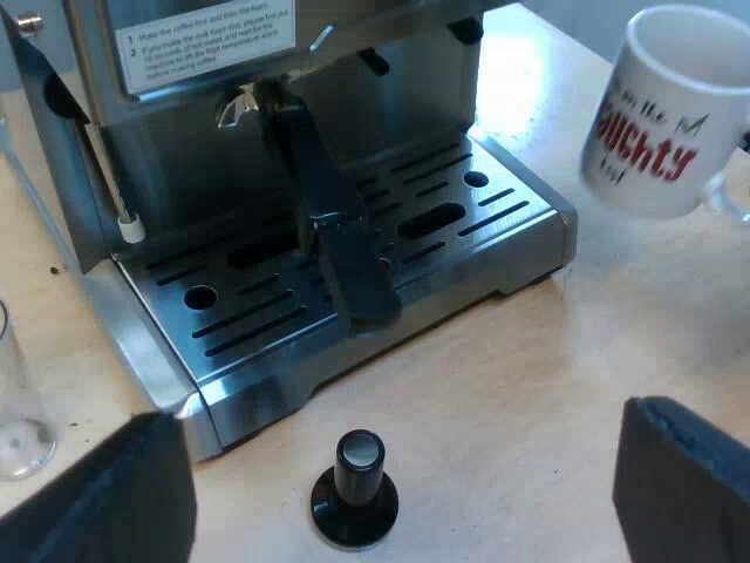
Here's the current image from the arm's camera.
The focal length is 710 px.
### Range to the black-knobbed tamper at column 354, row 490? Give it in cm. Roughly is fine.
roughly 37 cm

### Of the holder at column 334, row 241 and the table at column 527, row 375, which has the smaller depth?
the holder

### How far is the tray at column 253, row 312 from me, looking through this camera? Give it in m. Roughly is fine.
roughly 0.42 m

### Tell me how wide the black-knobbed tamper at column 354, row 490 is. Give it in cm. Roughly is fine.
roughly 5 cm

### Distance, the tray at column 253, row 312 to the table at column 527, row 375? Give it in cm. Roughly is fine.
roughly 19 cm

